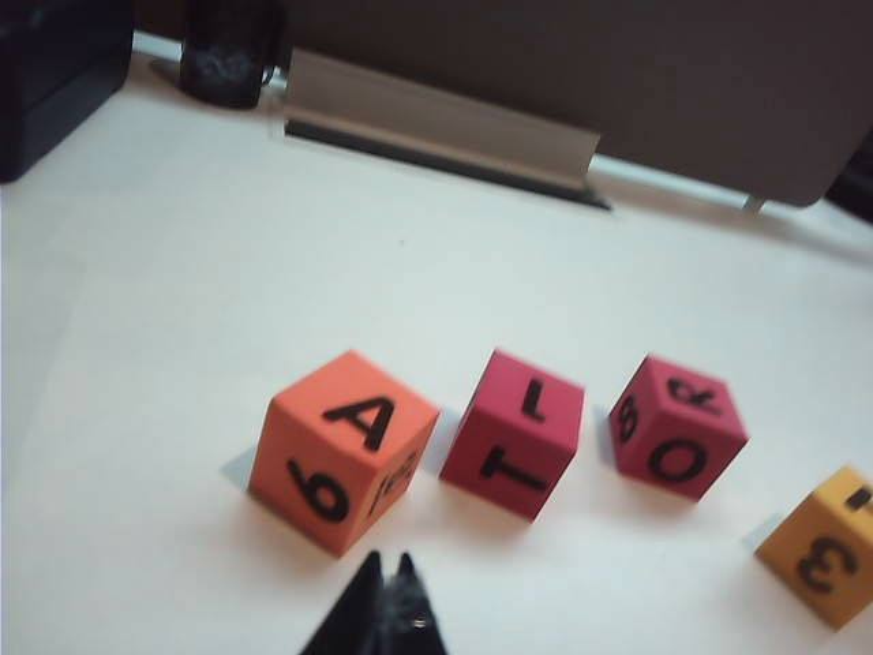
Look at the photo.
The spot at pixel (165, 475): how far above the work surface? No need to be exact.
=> 0.00 metres
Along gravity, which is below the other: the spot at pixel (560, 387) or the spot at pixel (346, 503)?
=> The spot at pixel (346, 503)
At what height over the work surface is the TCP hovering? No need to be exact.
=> 0.14 metres
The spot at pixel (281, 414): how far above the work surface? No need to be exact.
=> 0.05 metres
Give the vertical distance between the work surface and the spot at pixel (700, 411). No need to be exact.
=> 0.05 metres
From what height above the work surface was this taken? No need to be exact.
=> 0.22 metres
